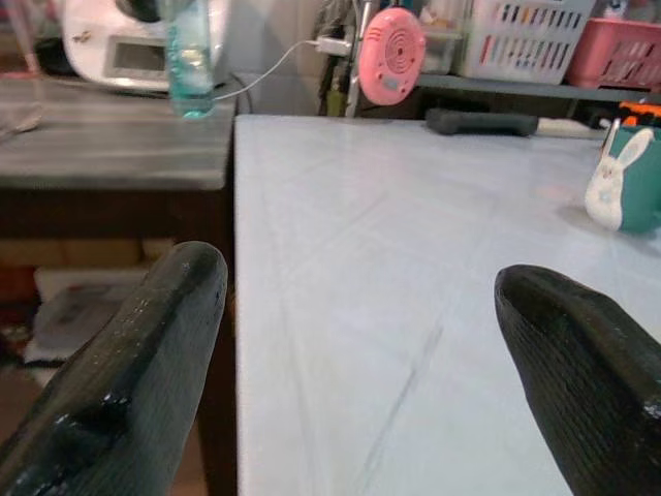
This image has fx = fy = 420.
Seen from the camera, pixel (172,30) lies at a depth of 0.607 m.
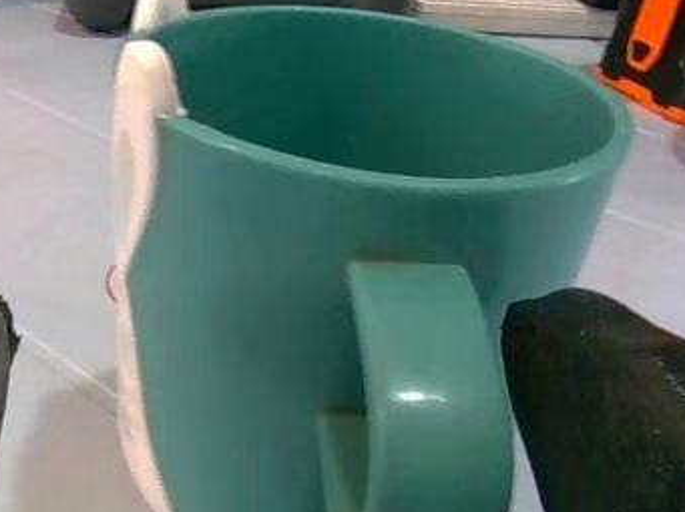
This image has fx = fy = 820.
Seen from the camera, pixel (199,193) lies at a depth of 0.109 m.
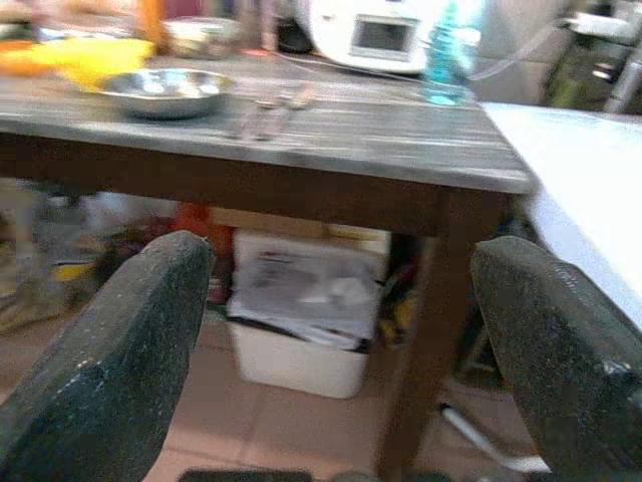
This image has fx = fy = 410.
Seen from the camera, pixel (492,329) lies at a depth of 0.094 m.
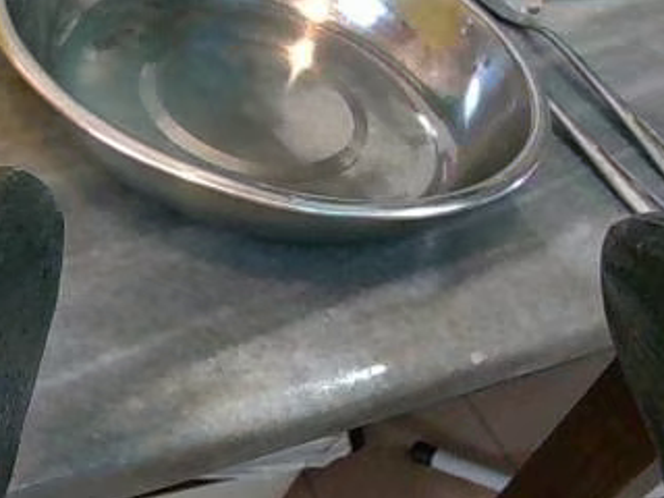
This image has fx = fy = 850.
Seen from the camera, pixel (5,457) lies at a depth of 0.082 m.
